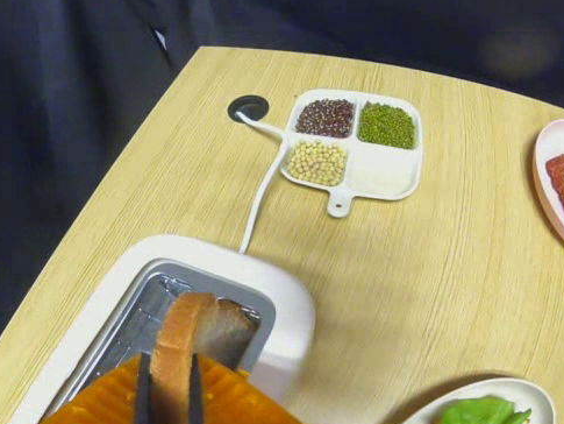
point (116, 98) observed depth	77.7 cm.
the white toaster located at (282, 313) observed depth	18.6 cm.
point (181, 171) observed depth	46.5 cm.
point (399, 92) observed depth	48.7 cm.
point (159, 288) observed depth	20.9 cm.
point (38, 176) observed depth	70.4 cm.
